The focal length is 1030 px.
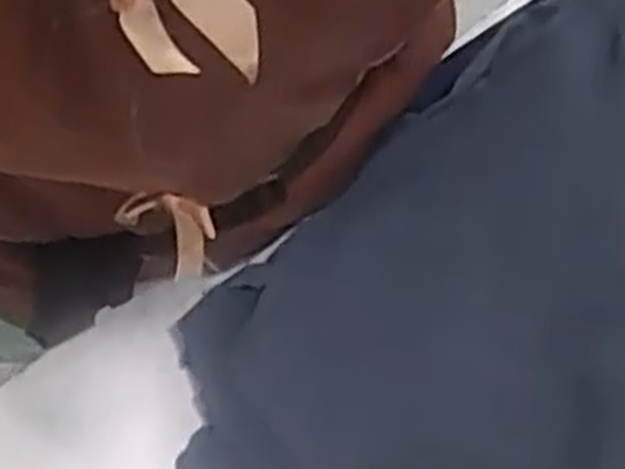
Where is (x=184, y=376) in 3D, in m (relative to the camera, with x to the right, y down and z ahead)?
(-0.070, 0.077, 0.559)

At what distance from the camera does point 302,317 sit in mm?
503

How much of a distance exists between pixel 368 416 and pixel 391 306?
5.3 centimetres

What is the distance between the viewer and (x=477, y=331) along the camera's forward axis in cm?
48.2

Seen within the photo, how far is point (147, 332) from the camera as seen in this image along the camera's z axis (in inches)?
22.01

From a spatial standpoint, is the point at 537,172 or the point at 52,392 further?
the point at 52,392

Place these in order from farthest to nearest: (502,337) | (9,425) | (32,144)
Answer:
(9,425) → (502,337) → (32,144)

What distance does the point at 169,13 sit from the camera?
0.808ft

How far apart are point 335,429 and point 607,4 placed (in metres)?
0.24

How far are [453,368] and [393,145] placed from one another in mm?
113

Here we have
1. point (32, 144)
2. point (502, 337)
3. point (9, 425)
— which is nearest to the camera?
point (32, 144)

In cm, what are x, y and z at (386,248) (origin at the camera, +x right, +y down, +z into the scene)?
(3.6, 0.7, 49.8)

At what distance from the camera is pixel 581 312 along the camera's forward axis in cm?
47.3

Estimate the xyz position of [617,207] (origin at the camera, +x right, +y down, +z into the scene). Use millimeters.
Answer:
(141, -12, 477)

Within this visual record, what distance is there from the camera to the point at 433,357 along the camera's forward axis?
0.48 metres

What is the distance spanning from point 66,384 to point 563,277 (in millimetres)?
268

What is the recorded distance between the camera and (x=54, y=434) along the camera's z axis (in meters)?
0.55

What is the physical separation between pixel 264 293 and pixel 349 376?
0.06 m

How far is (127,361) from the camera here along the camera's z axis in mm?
558

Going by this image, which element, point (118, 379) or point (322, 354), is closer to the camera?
point (322, 354)

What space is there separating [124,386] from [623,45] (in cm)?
30.9

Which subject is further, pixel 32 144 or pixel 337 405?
pixel 337 405

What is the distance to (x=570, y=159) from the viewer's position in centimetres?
48.4
